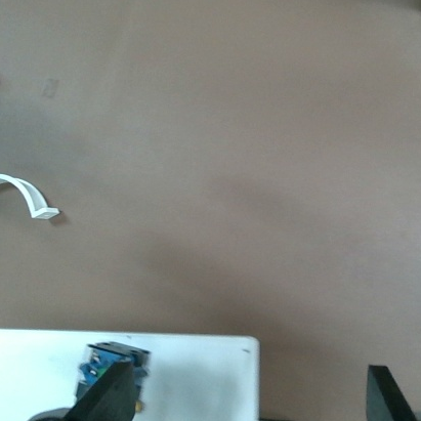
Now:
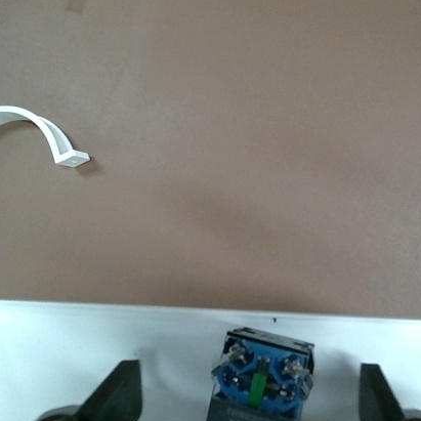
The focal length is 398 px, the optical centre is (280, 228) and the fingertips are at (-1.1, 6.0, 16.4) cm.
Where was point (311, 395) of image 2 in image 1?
[148, 382]
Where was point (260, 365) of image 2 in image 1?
[105, 363]
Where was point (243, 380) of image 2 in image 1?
[97, 371]
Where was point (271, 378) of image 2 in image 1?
[111, 370]
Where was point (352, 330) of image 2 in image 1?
[174, 343]
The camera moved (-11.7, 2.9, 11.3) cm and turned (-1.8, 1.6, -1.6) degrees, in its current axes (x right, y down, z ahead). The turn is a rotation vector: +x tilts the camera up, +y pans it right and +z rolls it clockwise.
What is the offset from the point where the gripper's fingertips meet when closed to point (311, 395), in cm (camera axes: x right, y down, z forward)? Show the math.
Match in image 1: (148, 382)
Lens distortion: small
Without the rotation = (148, 382) rotated by (1.8, -1.6, 1.6) degrees = (133, 365)
Disparity in x = 133 - 311 = -178 px
Pixels from centre = 133 - 280 = -147 px
Depth = (focal length × move right - pixels from centre × move ahead) / disparity = (398 × (-11.7) - (-147) × 11.3) / (-178) = (-4656.6 - (-1661.1)) / (-178) = -2995.5 / (-178) = 16.8 cm
Right of the camera = (x - centre x) × depth / focal length = (311 - 280) × 16.8 / 398 = 1.3 cm
Down from the camera = (y - centre y) × depth / focal length = (395 - 228) × 16.8 / 398 = 7.0 cm
From the fingertips = (right, down, depth) - fingertips = (1.3, 7.0, 16.8) - (-1.1, 6.0, 16.4) = (2.4, 1.0, 0.4) cm
If I closed now, would that point be between the fingertips? maybe
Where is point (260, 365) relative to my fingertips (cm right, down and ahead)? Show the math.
Match in image 1: (105, 363)
Lens distortion: small
Without the rotation = (105, 363) rotated by (1.8, -1.6, 1.6) degrees = (90, 346)
Disparity in x = 90 - 260 = -170 px
Pixels from centre = 90 - 280 = -190 px
Depth = (focal length × move right - pixels from centre × move ahead) / disparity = (398 × (-11.7) - (-190) × 11.3) / (-170) = (-4656.6 - (-2147)) / (-170) = -2509.6 / (-170) = 14.8 cm
Right of the camera = (x - centre x) × depth / focal length = (260 - 280) × 14.8 / 398 = -0.7 cm
Down from the camera = (y - centre y) × depth / focal length = (365 - 228) × 14.8 / 398 = 5.1 cm
From the fingertips = (right, down, depth) - fingertips = (-0.7, 5.1, 14.8) - (-1.1, 6.0, 16.4) = (0.4, -0.9, -1.6) cm
If I closed now, would that point be between the fingertips? maybe
